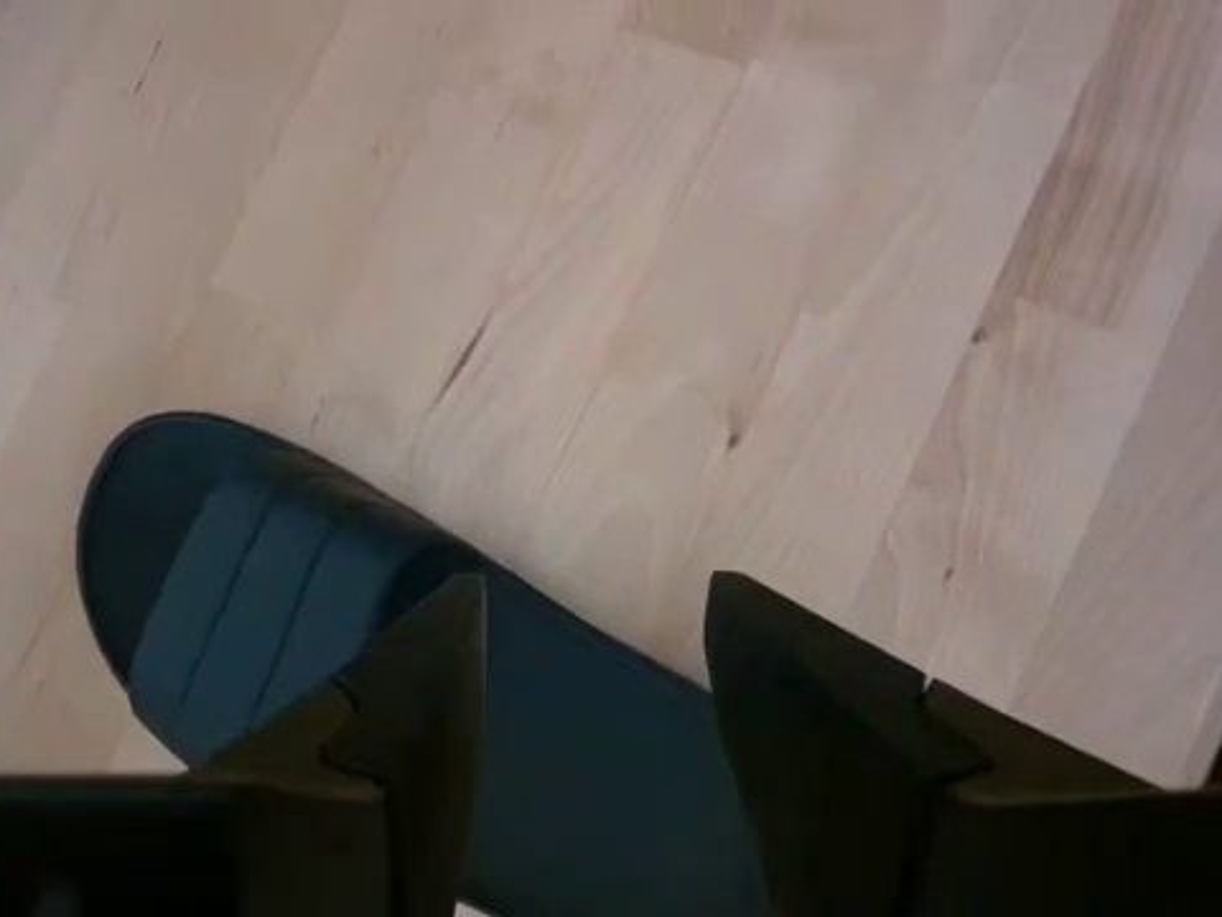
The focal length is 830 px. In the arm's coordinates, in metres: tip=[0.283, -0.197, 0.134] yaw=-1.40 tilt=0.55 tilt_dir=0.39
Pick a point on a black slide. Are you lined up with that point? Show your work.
Black slide: pixel (268, 587)
Where the gripper would land: (597, 618)
Error right in the image ≈ -0.082 m
Error up in the image ≈ 0.008 m
Image right, in the arm's axes = (cos(yaw), sin(yaw)) = (cos(-1.40), sin(-1.40)) = (0.170, -0.985)
Image up, in the arm's axes = (-sin(yaw), cos(yaw)) = (0.985, 0.170)
Move = error right × image right + error up × image up = -0.082 × (0.170, -0.985) + 0.008 × (0.985, 0.170) = (-0.006, 0.082) m
New position = tip + move = (0.283, -0.197) + (-0.006, 0.082) = (0.277, -0.115) m
Length of the move = √((-0.006)² + 0.082²) = 0.082 m
Lined up (within 0.02 m)? 0.082 ≥ 0.02, so no
